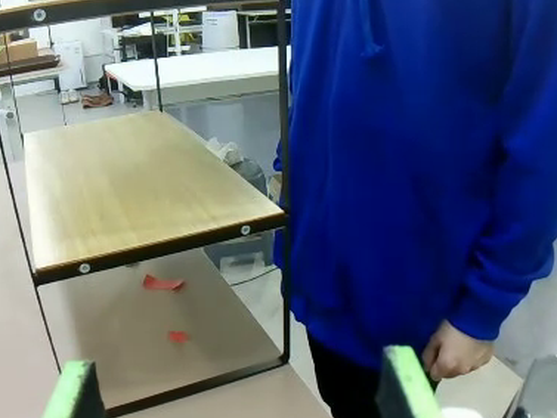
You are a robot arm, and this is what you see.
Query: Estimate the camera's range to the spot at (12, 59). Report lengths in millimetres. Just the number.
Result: 2247
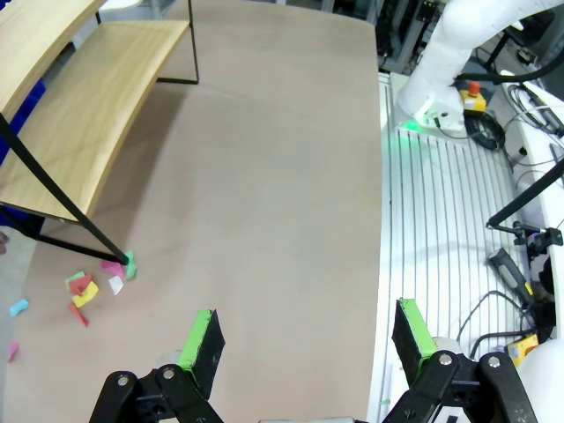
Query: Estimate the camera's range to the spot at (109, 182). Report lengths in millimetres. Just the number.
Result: 514
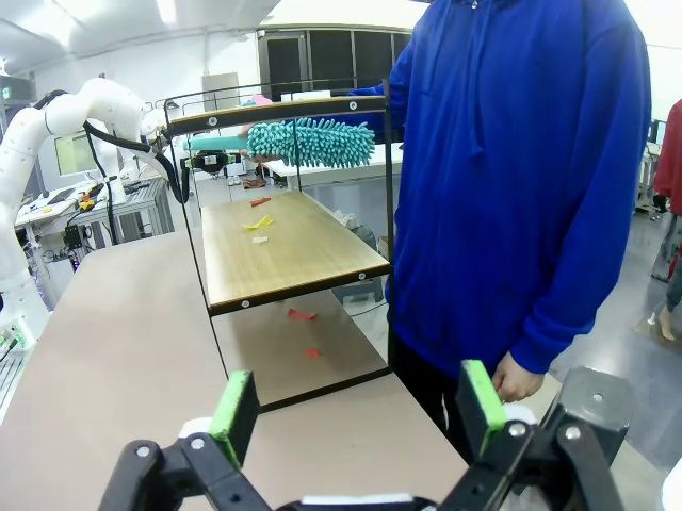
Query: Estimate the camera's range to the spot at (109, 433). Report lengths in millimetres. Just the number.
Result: 398
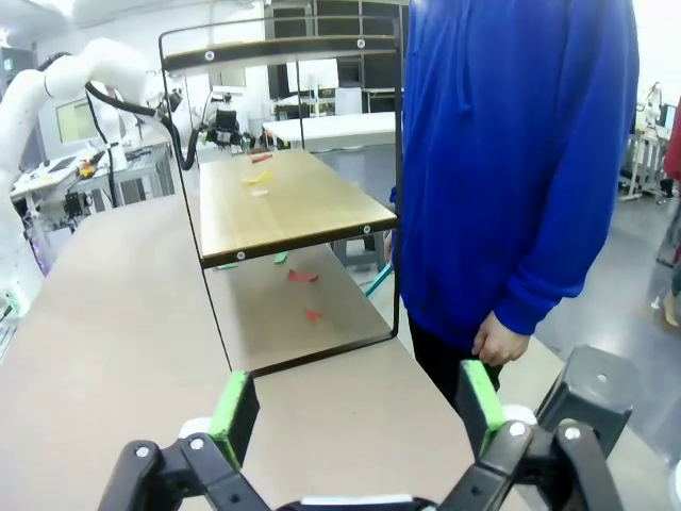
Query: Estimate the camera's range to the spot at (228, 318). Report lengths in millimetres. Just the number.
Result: 525
